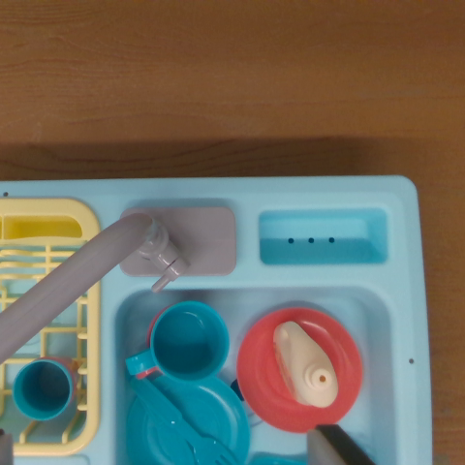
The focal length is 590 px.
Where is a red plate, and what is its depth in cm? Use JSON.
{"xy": [265, 391], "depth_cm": 47.6}
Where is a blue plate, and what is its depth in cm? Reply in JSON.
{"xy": [211, 407], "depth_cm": 47.8}
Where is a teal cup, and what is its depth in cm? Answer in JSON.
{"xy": [190, 339], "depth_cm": 46.9}
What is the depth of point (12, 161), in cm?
54.6
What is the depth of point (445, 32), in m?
0.547
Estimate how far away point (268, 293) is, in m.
0.494
